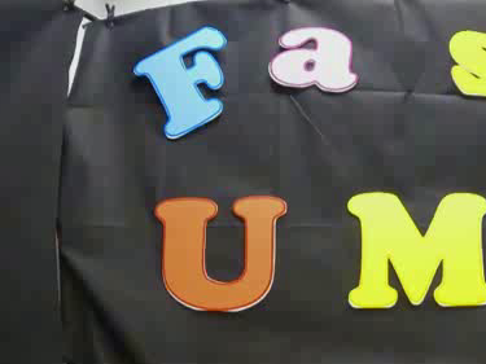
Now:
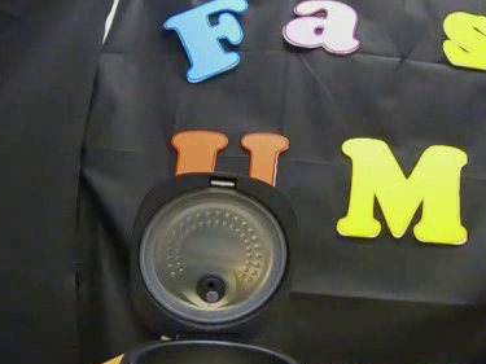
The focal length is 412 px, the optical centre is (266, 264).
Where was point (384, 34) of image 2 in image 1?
[383, 64]
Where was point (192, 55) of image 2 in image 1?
[168, 105]
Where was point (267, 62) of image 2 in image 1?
[254, 109]
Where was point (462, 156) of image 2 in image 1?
[481, 202]
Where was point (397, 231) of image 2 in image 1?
[416, 297]
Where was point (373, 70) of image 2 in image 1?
[375, 109]
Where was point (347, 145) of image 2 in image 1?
[354, 202]
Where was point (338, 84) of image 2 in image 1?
[337, 129]
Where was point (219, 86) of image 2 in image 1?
[202, 141]
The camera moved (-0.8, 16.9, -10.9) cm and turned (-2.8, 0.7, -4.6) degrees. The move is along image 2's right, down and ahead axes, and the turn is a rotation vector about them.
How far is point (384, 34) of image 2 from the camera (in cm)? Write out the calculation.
Match in image 1: (383, 64)
Lens distortion: too large to triangulate
Depth ≈ 103.4 cm
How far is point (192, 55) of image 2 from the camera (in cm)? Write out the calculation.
Match in image 1: (168, 105)
Lens distortion: too large to triangulate
Depth ≈ 110.0 cm
